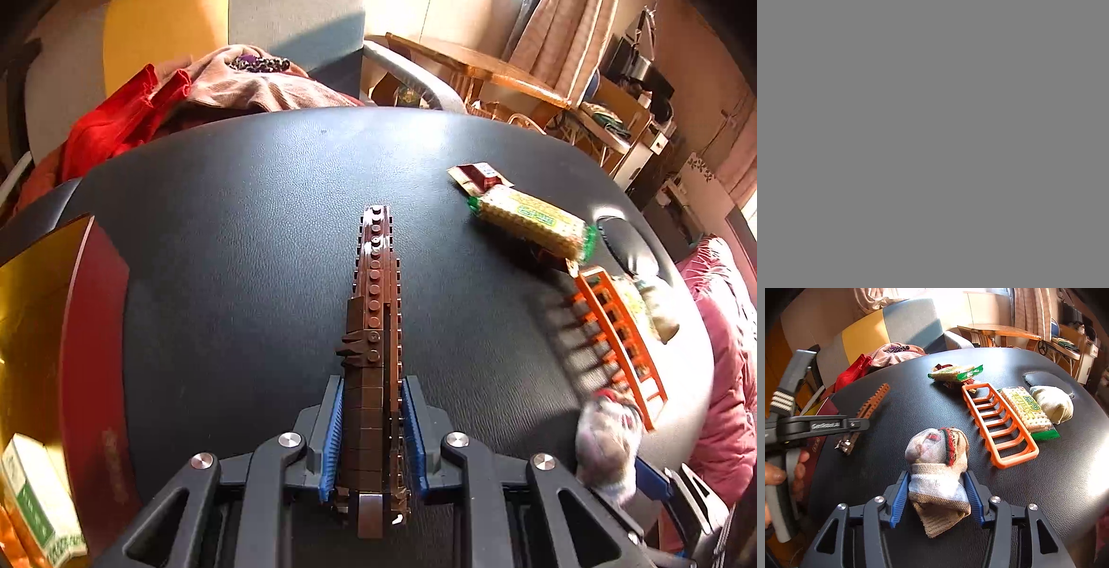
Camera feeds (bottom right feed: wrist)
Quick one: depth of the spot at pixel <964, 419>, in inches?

7.1 inches

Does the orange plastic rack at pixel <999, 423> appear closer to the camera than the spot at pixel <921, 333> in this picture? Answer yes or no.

yes

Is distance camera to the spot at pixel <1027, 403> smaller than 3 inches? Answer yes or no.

no

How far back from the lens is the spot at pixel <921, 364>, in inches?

13.6 inches

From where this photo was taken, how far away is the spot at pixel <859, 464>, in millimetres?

169 millimetres

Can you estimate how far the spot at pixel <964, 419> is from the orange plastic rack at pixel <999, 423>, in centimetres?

4.8 centimetres

